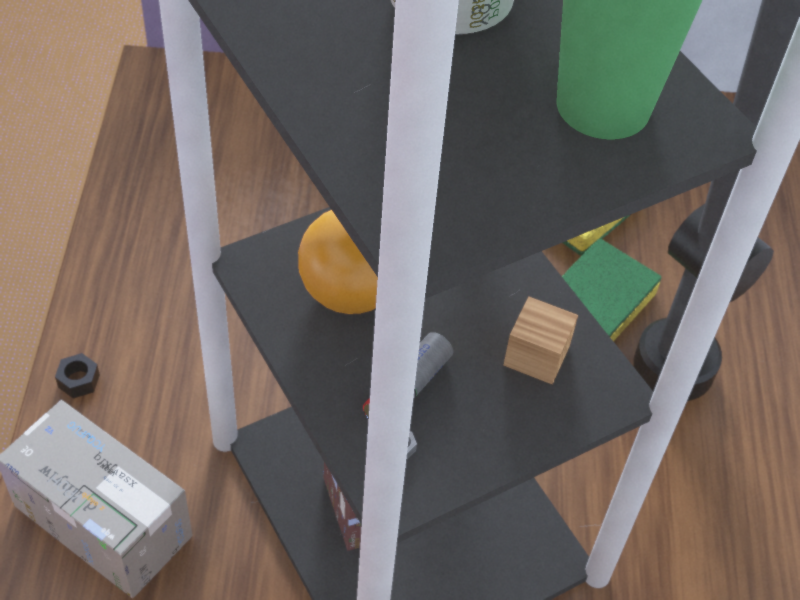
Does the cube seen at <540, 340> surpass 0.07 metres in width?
No
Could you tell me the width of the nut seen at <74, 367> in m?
0.037 metres or so.
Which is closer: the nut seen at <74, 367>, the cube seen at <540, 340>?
Closer: the cube
